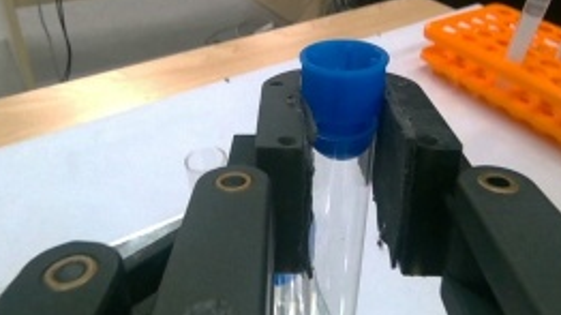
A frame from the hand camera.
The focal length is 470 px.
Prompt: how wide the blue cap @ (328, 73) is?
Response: 1.6 cm

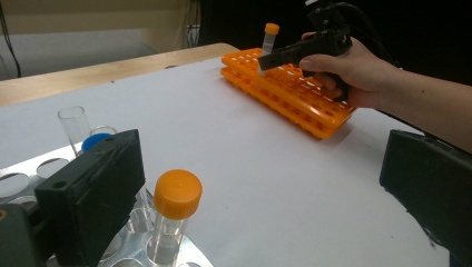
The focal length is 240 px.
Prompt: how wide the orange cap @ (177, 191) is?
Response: 2.0 cm

